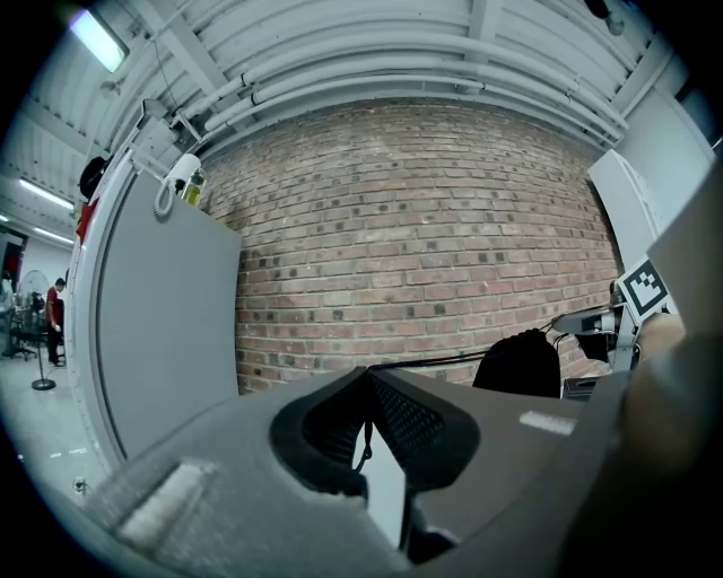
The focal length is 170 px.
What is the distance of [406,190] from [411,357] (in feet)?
2.136

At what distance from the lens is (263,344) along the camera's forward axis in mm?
622

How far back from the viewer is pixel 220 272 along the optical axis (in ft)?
1.716

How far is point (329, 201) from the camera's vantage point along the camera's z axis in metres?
0.679

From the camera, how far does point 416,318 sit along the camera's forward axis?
566 millimetres

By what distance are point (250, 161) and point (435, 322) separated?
136.1 centimetres

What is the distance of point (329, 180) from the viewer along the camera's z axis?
699mm

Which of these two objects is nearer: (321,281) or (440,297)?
(440,297)

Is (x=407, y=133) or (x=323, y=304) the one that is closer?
(x=323, y=304)

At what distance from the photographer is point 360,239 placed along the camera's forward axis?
2.077ft

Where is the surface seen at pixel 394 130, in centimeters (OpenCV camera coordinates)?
(16.6, -83.0, 70.7)

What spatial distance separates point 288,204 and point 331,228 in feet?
0.878

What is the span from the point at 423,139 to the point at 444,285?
749mm

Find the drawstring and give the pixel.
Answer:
[430, 361]

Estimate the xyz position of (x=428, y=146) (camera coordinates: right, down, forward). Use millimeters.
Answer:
(319, -690, 665)

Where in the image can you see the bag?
[521,364]

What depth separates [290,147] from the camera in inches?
30.83

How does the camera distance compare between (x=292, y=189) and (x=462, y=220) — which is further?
(x=292, y=189)

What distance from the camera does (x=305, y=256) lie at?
65.4 centimetres
